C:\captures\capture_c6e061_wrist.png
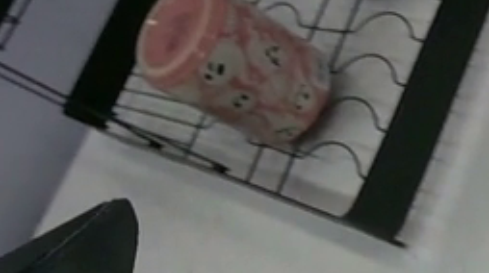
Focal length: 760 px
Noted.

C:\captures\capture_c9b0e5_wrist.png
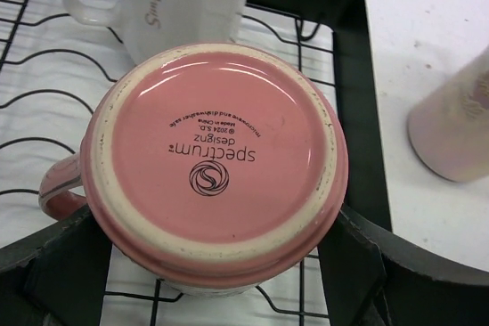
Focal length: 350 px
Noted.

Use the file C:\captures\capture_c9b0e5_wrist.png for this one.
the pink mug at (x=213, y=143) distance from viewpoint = 4.3 in
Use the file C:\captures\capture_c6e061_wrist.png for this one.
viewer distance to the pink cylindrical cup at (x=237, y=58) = 19.9 in
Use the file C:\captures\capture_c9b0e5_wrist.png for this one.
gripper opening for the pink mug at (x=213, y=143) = 3.2 in
